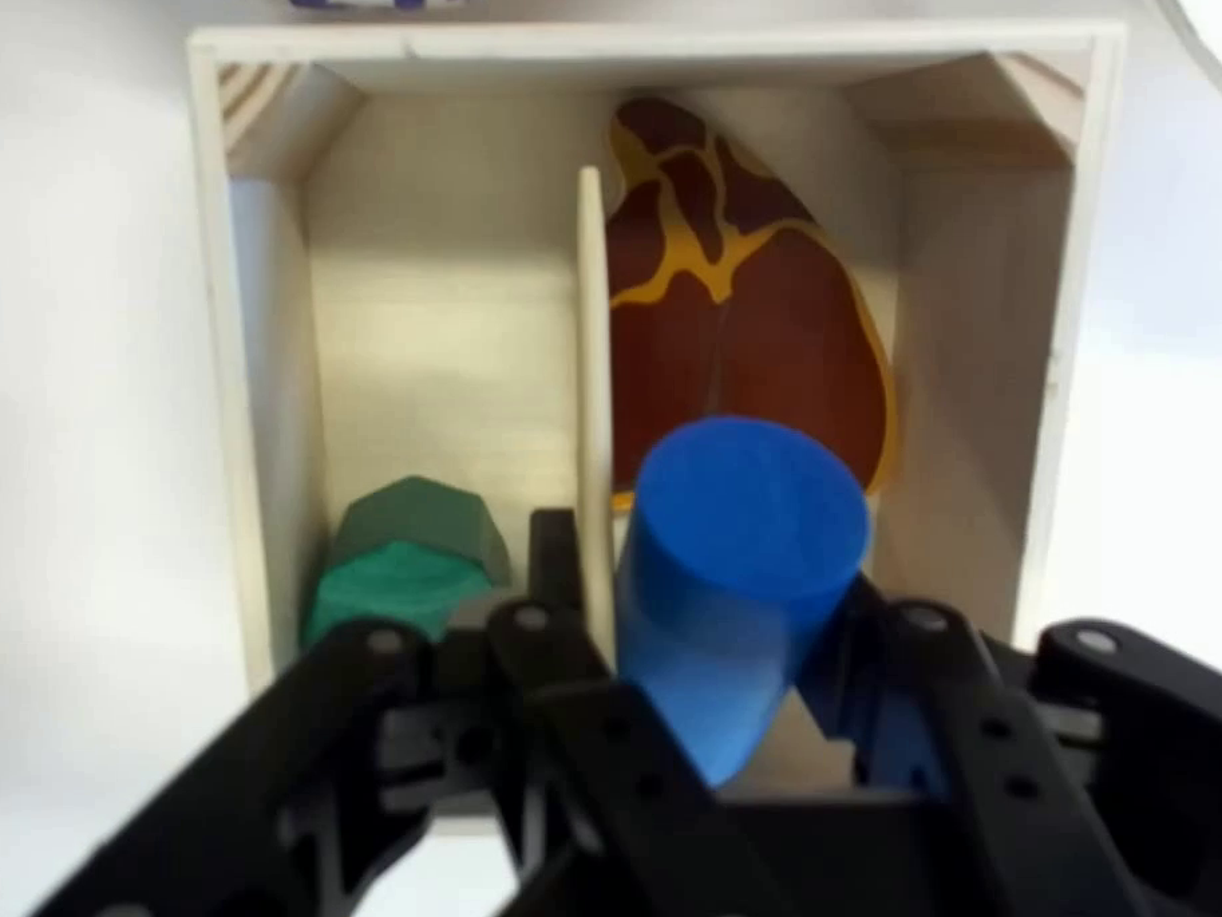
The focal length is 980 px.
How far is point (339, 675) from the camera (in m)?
0.112
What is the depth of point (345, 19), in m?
0.193
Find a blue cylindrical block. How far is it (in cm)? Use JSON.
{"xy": [744, 545], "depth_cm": 13.1}
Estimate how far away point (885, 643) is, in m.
0.122
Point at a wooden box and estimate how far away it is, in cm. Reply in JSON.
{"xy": [400, 141], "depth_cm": 20.3}
